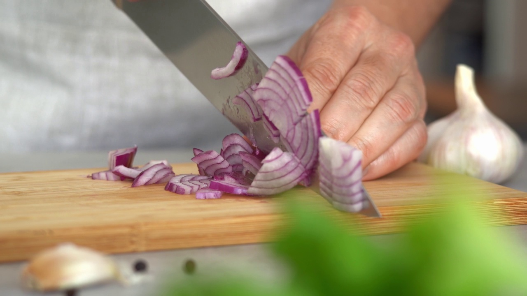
Q1. What gripper opening do I need for the onion slice at (341, 174)? (Unit: inches) Just the number.
A1. 0.8

Q2. How far does the onion slice at (341, 174) extend at its longest? (Unit: inches) Just the number.
A2. 1.5

